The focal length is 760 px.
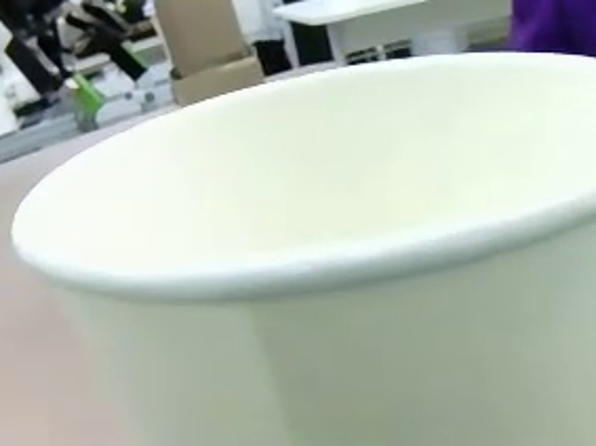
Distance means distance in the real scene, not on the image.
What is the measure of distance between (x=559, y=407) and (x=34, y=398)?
1.240ft

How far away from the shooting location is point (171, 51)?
0.80 m

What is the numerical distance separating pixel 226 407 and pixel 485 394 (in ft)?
0.08

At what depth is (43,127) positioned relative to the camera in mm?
2266

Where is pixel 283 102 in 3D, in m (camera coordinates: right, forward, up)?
(-0.003, 0.141, 0.022)

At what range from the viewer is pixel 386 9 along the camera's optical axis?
1.76 meters

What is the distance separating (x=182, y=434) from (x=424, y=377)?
0.03 metres

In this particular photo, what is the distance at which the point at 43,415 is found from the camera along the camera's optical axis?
1.241ft

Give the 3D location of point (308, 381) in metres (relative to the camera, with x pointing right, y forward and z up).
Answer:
(0.001, 0.067, -0.014)

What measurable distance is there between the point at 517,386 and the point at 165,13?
76.7 centimetres

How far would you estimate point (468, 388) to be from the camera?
0.220 ft

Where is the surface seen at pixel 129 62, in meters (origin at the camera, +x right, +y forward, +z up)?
(-0.174, 0.762, 0.164)

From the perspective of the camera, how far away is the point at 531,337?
0.07 meters

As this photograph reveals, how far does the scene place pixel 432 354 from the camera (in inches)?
2.57

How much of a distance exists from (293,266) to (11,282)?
580mm

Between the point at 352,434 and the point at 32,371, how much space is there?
40.2 centimetres

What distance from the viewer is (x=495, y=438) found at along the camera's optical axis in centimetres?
7.1

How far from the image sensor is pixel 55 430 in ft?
1.19
